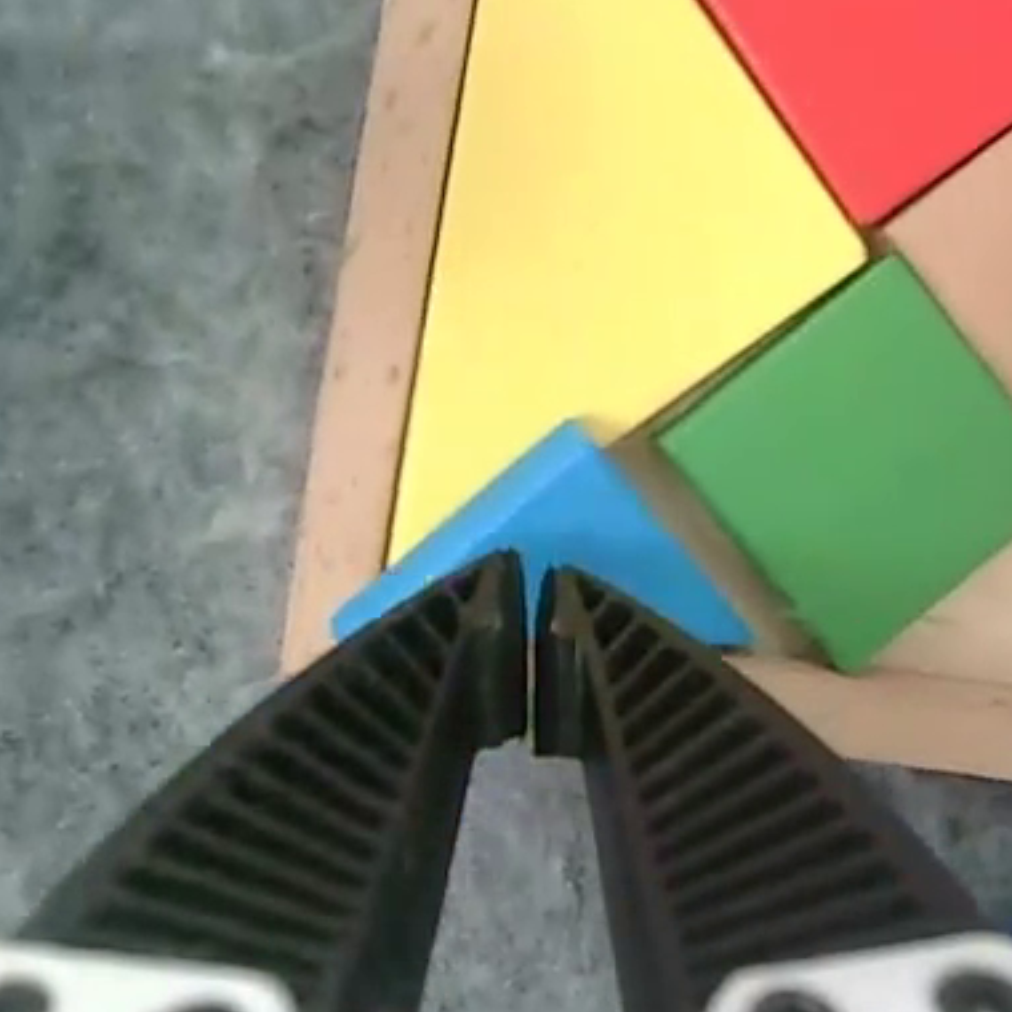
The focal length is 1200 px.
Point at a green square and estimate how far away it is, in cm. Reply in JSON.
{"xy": [858, 456], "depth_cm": 14.4}
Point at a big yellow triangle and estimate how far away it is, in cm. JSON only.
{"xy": [597, 222], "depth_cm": 14.2}
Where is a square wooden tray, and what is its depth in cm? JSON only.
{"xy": [366, 296], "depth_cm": 13.9}
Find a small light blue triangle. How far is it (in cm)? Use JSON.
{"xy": [541, 528], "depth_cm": 13.5}
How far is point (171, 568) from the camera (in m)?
0.145
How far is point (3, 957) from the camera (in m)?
0.073
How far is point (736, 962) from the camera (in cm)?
8.0
